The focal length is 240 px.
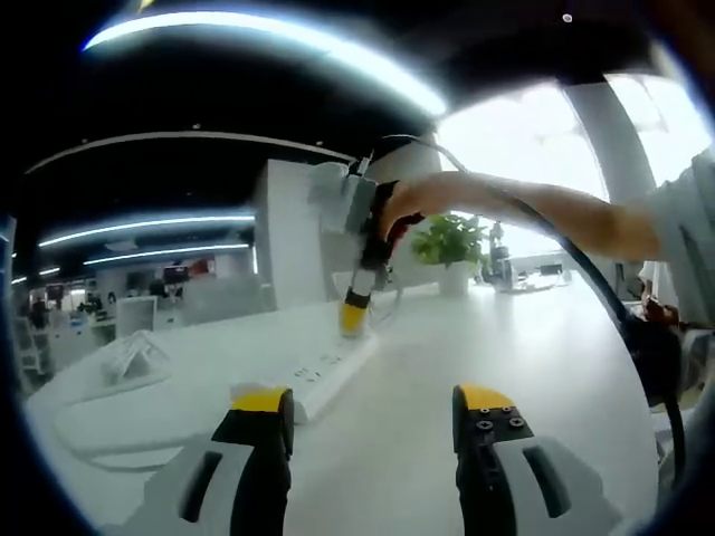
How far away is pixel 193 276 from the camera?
11.814ft

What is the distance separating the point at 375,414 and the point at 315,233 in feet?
8.829

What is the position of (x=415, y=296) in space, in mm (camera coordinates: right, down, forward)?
(209, 75, 1039)

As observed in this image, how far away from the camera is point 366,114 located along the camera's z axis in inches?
80.10

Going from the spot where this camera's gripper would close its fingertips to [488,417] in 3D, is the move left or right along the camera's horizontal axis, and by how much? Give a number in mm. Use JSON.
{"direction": "right", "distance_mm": 50}

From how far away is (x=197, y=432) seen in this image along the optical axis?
128mm

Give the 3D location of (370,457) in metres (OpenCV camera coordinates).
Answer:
(0.001, 0.113, 0.120)

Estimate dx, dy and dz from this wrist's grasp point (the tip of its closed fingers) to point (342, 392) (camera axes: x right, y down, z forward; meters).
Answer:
(-0.023, 0.063, 0.094)

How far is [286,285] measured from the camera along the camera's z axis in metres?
2.491

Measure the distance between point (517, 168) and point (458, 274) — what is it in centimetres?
161.1

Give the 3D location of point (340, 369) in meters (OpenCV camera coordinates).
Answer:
(-0.029, 0.092, 0.230)

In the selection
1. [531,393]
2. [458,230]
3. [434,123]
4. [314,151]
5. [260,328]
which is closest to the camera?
[531,393]

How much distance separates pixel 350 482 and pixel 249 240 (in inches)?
190.56

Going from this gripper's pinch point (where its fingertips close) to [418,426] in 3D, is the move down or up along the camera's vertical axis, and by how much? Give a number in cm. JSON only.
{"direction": "down", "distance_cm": 5.8}

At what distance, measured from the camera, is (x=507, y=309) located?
481 millimetres

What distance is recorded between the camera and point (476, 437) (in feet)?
0.206

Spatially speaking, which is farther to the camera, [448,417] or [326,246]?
[326,246]

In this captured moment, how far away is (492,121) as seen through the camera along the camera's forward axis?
1.679m

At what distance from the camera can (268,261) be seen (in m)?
2.450

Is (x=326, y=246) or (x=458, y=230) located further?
(x=326, y=246)

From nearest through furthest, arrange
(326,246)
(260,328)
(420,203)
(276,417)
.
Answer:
(276,417)
(420,203)
(260,328)
(326,246)

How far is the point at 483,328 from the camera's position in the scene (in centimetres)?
37.2

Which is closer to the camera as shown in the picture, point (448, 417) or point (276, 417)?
point (276, 417)

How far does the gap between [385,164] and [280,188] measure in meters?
1.273

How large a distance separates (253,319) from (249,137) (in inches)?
89.22

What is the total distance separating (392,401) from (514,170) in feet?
7.411

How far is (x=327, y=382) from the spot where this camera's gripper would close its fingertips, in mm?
94
